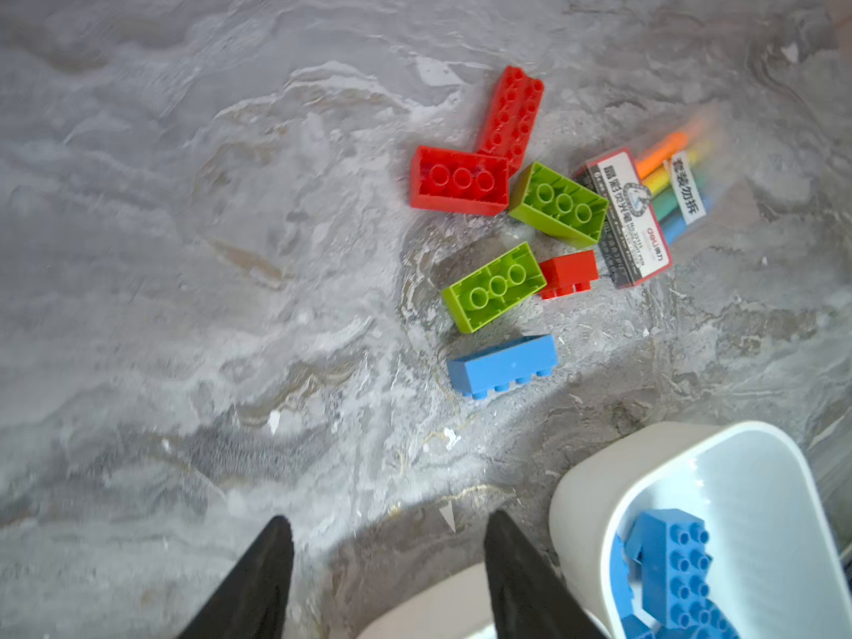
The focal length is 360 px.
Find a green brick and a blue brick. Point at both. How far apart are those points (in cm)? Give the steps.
Green brick: pixel (496, 287), depth ≈ 24.5 cm
Blue brick: pixel (524, 358), depth ≈ 22.8 cm
Difference across the image ≈ 4.6 cm
Depth difference = 24.5 − 22.8 = 1.7 cm
Straight-line distance = √(difference across the image² + depth difference²) = √(4.6² + 1.7²) = 4.9 cm
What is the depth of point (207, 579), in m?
0.213
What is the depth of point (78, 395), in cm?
20.5
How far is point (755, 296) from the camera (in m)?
0.311
